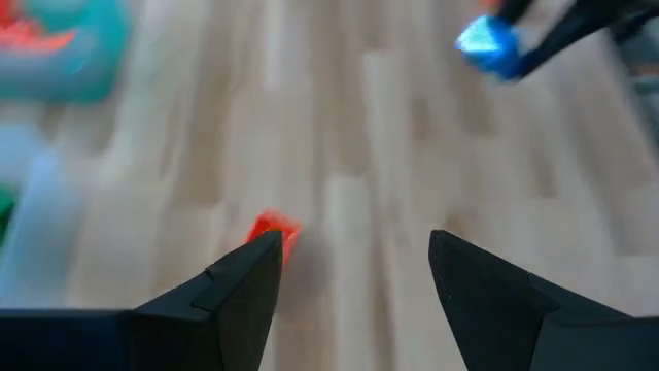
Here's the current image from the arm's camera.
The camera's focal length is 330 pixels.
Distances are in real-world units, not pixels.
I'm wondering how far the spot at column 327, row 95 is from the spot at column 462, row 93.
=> About 142 mm apart.
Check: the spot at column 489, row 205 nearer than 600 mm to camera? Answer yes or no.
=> Yes
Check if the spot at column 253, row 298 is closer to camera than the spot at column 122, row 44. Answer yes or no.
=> Yes
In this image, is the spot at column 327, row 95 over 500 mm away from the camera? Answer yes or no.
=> No
